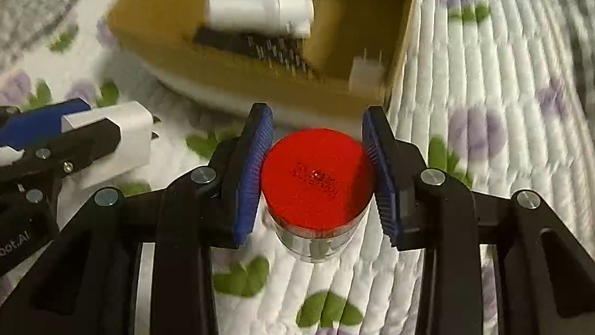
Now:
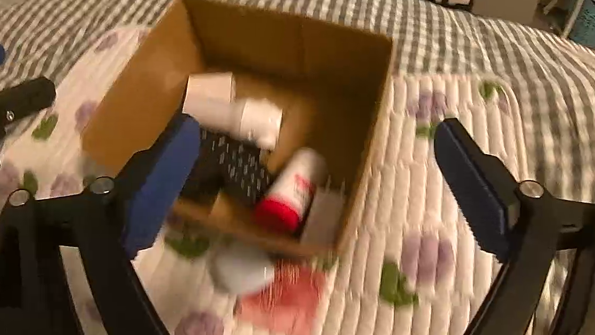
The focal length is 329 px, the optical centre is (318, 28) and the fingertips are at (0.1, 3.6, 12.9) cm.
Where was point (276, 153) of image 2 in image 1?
[311, 42]
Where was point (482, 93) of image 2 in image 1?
out of view
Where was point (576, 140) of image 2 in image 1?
out of view
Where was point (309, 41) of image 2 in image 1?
out of view
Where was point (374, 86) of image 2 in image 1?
out of view
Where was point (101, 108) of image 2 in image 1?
out of view
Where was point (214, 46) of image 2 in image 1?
out of view
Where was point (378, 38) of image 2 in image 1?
out of view
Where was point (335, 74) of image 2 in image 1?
out of view
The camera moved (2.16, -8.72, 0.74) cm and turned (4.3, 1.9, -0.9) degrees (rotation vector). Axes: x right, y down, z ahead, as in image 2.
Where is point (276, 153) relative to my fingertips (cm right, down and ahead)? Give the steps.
Same point in image 1: (311, 42)
Lens distortion: too large to triangulate
Estimated depth ≈ 30.8 cm
Right of the camera ≈ -4.2 cm
Down from the camera ≈ 12.4 cm
Offset = (right, down, depth) - fingertips = (-4.2, 12.4, 30.8) - (0.1, 3.6, 12.9) = (-4.3, 8.8, 17.9) cm
Between the fingers? no
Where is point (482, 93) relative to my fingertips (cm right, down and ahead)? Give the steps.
Same point in image 1: out of view, so can't triangulate
Estimated depth ≈ 31.0 cm
Right of the camera ≈ 17.2 cm
Down from the camera ≈ 6.8 cm
Offset = (right, down, depth) - fingertips = (17.2, 6.8, 31.0) - (0.1, 3.6, 12.9) = (17.1, 3.2, 18.1) cm
Between the fingers? no
